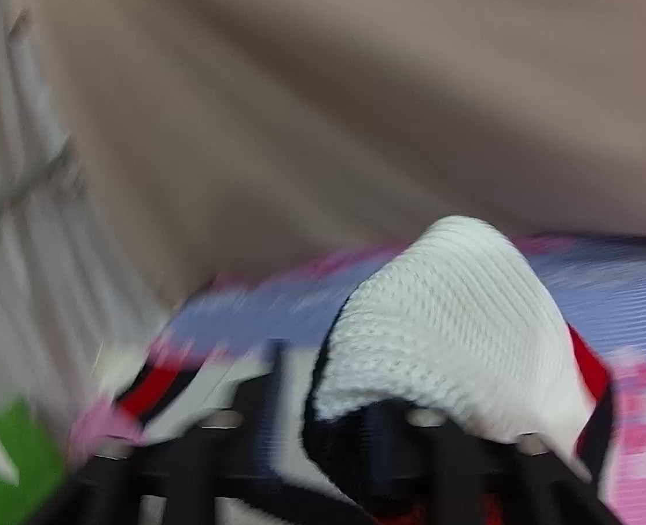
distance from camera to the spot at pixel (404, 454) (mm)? 69 millimetres.
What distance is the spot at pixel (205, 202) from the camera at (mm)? 649 millimetres.
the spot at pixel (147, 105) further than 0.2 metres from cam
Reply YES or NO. YES.
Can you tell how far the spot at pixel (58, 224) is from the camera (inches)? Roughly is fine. 25 inches.
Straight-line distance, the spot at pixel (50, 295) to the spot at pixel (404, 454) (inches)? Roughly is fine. 32 inches.
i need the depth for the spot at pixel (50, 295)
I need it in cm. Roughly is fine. 61 centimetres.
